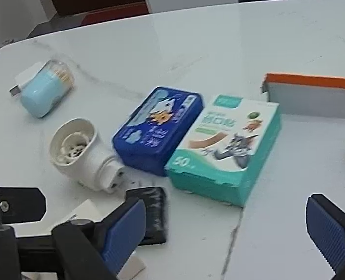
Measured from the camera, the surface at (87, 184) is 0.33 meters away.
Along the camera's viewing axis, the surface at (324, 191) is 0.29 meters out.
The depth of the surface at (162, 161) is 0.34 meters.
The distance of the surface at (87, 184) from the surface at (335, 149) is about 0.23 meters.
